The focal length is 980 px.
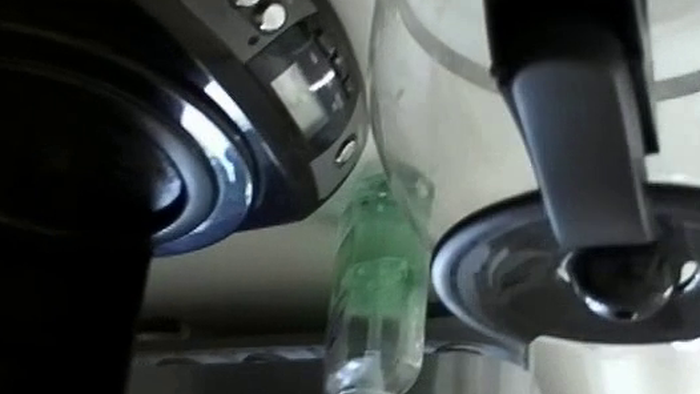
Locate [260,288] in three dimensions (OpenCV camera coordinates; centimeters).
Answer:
(-5.6, 5.8, 61.2)

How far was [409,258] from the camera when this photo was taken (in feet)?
1.50

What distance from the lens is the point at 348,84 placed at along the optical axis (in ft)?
1.31

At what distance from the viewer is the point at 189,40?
0.35 meters

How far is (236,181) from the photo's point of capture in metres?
0.41

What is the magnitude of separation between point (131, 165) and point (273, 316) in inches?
10.08

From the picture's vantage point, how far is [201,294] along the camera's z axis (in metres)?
0.63

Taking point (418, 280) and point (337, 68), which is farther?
point (418, 280)

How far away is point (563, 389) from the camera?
2.346 ft

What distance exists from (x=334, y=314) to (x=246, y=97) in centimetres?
13.6

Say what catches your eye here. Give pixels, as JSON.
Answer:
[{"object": "clear pump bottle", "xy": [377, 286]}]

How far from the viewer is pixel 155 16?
1.110 feet

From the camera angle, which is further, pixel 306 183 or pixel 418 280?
pixel 418 280

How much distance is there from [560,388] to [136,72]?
1.521ft

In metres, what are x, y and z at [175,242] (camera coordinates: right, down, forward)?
(-0.082, 0.022, 0.464)

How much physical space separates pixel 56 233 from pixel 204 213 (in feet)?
0.26

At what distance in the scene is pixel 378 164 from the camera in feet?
1.56

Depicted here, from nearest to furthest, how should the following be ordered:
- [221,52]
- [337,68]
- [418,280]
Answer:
[221,52] < [337,68] < [418,280]
